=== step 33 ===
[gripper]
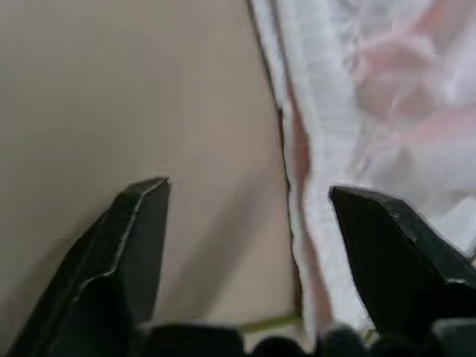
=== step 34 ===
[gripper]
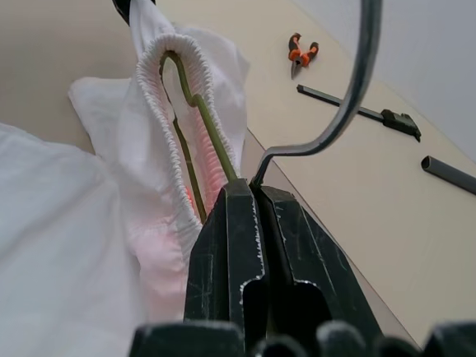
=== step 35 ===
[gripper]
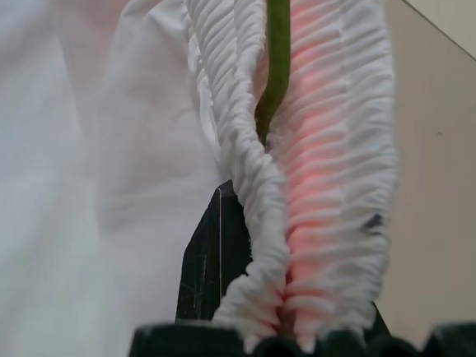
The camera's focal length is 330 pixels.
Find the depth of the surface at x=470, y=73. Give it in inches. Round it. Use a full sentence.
The range from the camera to the surface at x=470, y=73 is 9 inches.

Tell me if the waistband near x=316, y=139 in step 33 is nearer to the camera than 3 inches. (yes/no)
no

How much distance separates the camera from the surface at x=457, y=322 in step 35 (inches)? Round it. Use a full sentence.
The distance from the camera to the surface at x=457, y=322 in step 35 is 6 inches.

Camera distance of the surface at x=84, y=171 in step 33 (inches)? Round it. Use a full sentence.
The distance from the camera to the surface at x=84, y=171 in step 33 comes out to 4 inches.

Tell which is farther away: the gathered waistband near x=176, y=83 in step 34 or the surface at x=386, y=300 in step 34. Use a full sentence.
Of the gathered waistband near x=176, y=83 in step 34 and the surface at x=386, y=300 in step 34, the one sitting further away is the surface at x=386, y=300 in step 34.

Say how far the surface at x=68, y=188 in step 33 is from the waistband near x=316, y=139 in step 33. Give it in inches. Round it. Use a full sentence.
As the crow flies, the surface at x=68, y=188 in step 33 to the waistband near x=316, y=139 in step 33 is 4 inches.

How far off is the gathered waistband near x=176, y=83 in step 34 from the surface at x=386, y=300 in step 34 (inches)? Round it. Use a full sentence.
The surface at x=386, y=300 in step 34 and the gathered waistband near x=176, y=83 in step 34 sit about 11 inches from each other.

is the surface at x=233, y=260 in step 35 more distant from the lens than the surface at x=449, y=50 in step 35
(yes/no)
no

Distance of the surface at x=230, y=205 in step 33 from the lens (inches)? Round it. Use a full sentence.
The surface at x=230, y=205 in step 33 has a depth from the camera of 5 inches.

